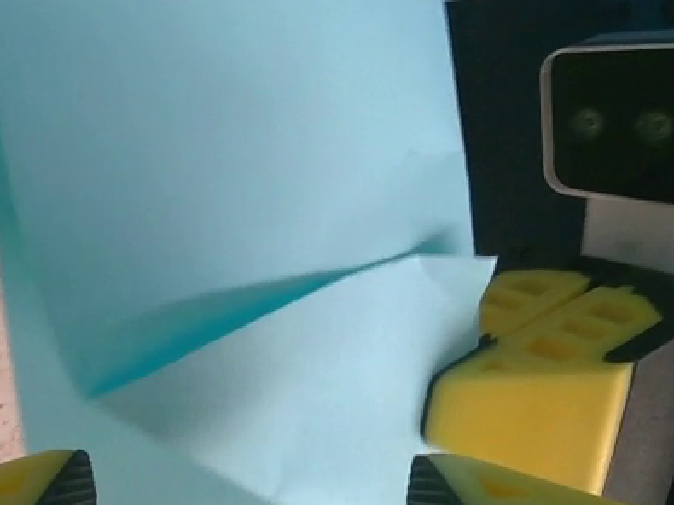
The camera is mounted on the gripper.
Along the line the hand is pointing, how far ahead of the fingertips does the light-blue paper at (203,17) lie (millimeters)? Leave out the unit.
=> 39
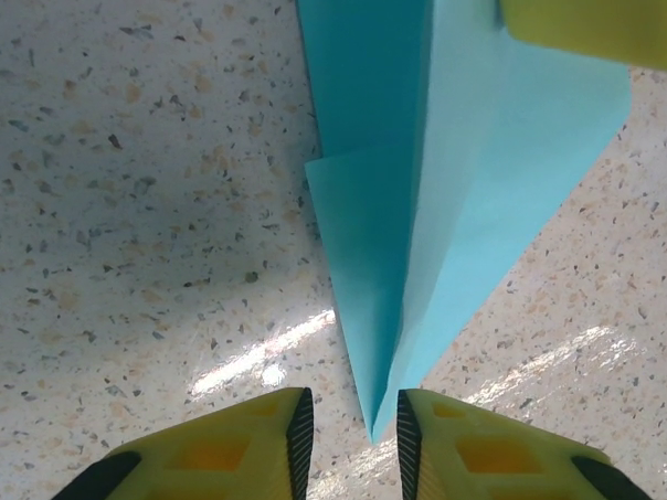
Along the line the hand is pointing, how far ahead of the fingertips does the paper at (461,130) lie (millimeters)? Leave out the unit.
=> 55
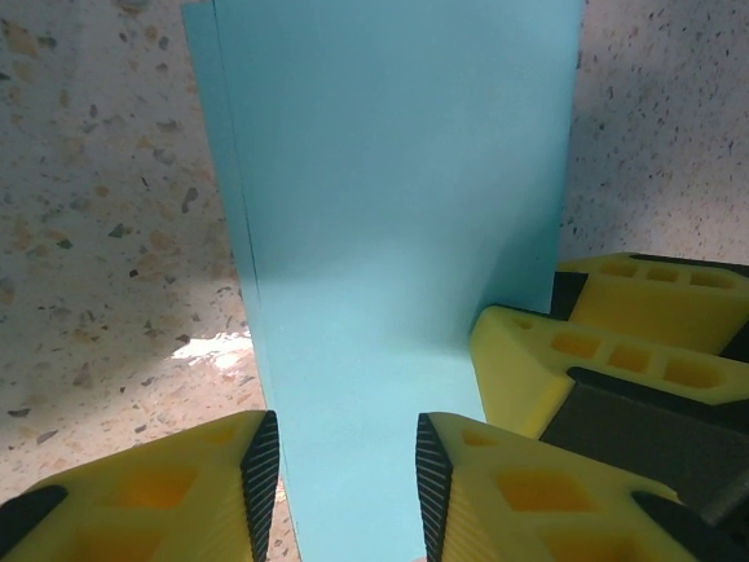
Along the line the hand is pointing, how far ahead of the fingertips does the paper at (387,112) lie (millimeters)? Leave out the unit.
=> 47
